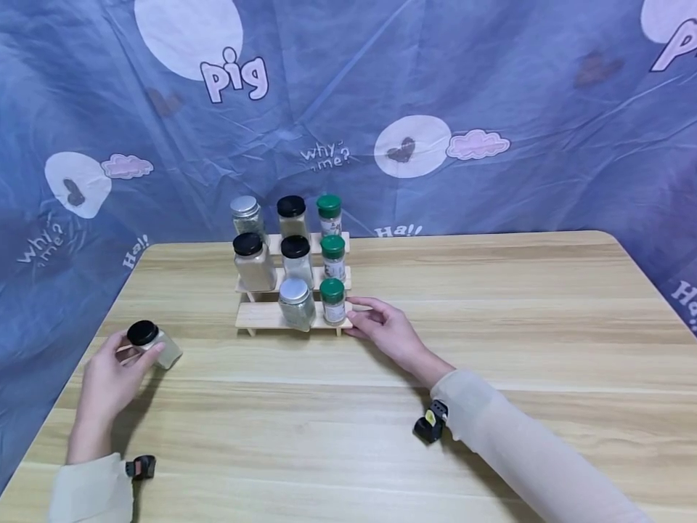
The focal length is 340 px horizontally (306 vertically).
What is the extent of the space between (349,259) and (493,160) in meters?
0.323

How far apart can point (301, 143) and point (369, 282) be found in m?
0.312

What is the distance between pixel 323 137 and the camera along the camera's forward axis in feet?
1.888

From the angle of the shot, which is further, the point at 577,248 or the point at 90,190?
the point at 577,248

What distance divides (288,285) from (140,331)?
0.240 meters

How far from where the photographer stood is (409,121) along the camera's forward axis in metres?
0.559

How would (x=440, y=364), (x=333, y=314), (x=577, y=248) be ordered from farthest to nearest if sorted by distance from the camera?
(x=577, y=248) → (x=333, y=314) → (x=440, y=364)

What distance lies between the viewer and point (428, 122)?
0.561m

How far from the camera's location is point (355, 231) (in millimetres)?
749

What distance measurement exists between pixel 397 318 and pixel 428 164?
1.027ft

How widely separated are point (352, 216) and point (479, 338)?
0.347 meters

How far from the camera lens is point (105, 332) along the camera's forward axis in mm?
577

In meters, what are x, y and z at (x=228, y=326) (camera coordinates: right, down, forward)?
(-0.219, 0.133, 0.591)

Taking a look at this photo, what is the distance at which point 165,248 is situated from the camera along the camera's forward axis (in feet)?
2.418

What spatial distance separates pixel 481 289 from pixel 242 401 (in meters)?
0.465

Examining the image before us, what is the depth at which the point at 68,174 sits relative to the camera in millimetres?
515

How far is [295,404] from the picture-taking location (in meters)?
0.504

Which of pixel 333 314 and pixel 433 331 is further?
pixel 433 331

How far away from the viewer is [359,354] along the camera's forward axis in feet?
1.843

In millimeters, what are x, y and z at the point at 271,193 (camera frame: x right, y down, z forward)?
(-153, -150, 653)

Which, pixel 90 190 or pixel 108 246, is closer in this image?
pixel 90 190

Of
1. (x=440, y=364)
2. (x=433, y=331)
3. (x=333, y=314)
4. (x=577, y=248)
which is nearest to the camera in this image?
(x=440, y=364)

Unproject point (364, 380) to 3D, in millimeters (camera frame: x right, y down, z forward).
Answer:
(24, 205, 530)
